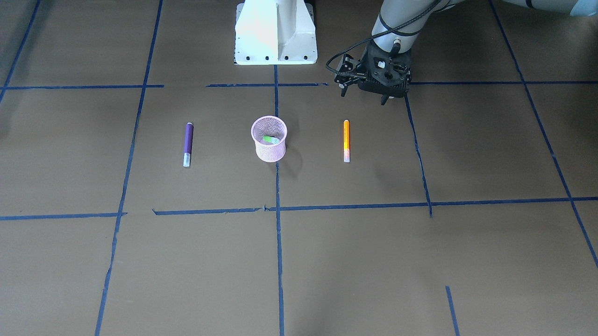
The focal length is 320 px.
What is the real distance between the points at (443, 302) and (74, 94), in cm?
115.2
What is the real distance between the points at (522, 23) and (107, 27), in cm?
143.5
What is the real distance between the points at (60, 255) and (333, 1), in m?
1.131
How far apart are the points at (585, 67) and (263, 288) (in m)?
1.254
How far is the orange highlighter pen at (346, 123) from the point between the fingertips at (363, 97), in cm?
22.1
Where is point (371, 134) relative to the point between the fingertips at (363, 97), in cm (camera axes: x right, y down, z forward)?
6.5, 5.7, 21.5
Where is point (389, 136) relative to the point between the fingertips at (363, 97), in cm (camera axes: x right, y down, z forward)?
12.0, 6.2, 21.8
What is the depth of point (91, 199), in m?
0.821
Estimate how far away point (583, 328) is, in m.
0.750
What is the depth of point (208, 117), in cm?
93.7
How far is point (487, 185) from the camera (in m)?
0.887
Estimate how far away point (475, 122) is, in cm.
97.0
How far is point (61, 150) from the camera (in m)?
0.876
